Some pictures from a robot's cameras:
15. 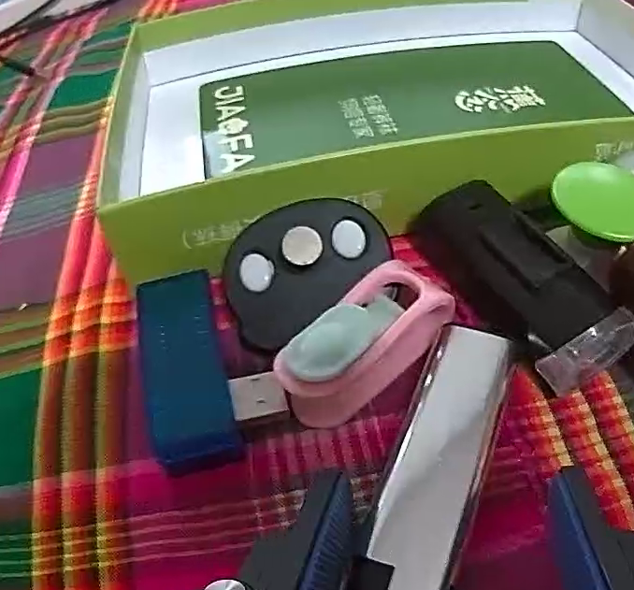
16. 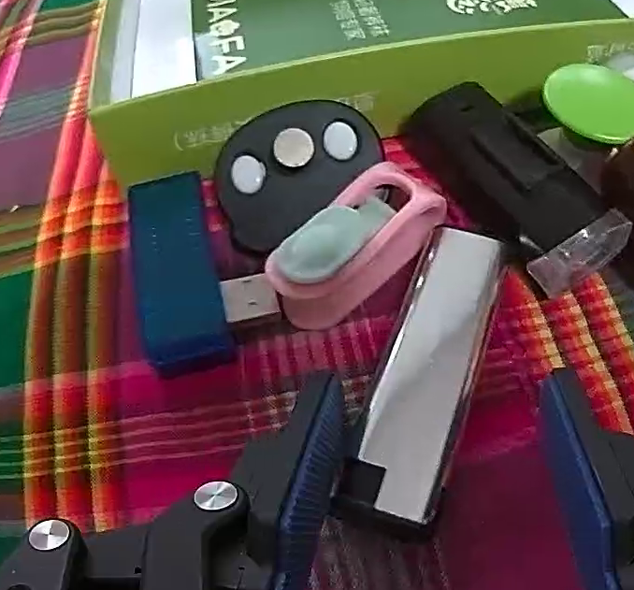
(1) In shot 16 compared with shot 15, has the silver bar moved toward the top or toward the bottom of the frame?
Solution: toward the top
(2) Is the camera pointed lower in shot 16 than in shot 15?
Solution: yes
